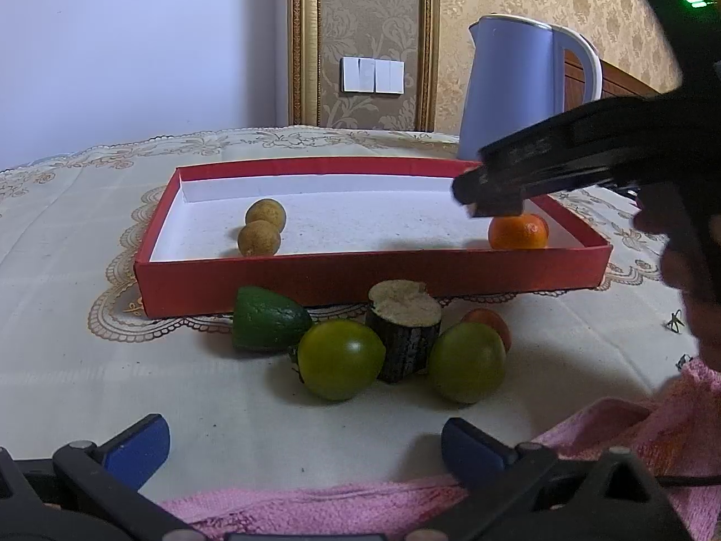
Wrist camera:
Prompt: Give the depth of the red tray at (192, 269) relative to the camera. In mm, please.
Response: About 196 mm

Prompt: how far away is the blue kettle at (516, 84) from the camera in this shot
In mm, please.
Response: About 416 mm

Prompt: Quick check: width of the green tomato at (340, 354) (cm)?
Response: About 3.4 cm

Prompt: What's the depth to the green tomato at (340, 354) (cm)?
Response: About 15.4 cm

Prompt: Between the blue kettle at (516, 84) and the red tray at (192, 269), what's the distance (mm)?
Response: About 479 mm

